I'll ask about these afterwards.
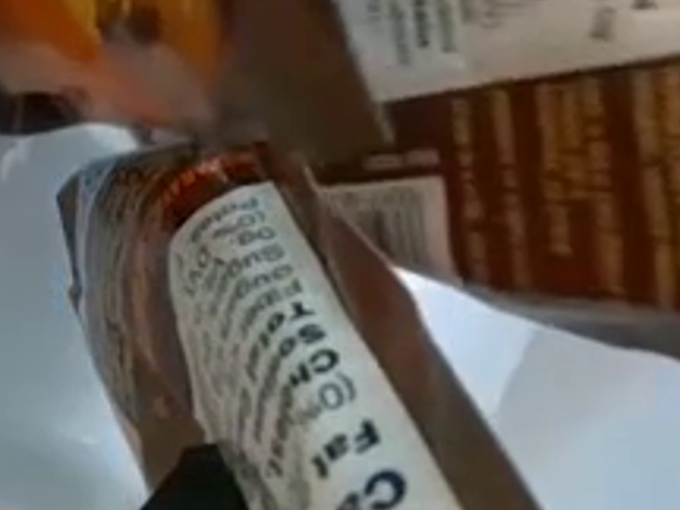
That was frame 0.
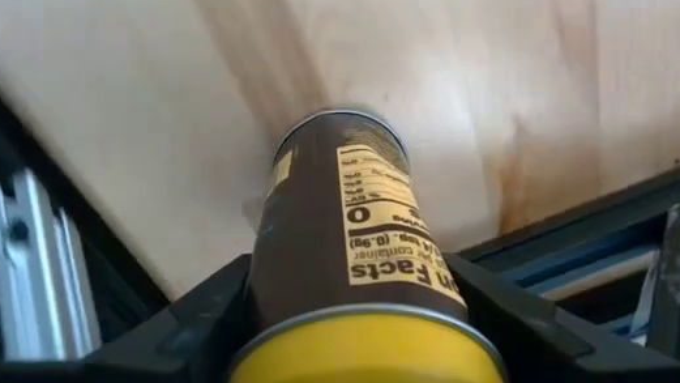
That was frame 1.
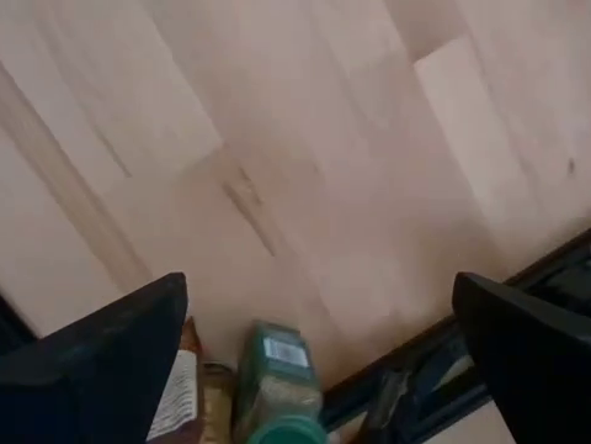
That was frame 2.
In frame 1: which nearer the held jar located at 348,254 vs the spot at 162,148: held jar located at 348,254
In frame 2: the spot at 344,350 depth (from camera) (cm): 31.9
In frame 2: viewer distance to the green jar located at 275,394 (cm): 22.3
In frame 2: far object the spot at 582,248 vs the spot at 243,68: spot at 582,248
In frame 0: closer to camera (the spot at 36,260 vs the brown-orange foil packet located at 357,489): brown-orange foil packet located at 357,489
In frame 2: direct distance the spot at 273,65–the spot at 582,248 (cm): 27.6
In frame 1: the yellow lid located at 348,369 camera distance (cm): 5.5
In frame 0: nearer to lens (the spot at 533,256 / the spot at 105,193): spot at 533,256
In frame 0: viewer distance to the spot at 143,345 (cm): 11.4
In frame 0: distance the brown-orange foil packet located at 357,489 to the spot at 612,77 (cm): 3.3
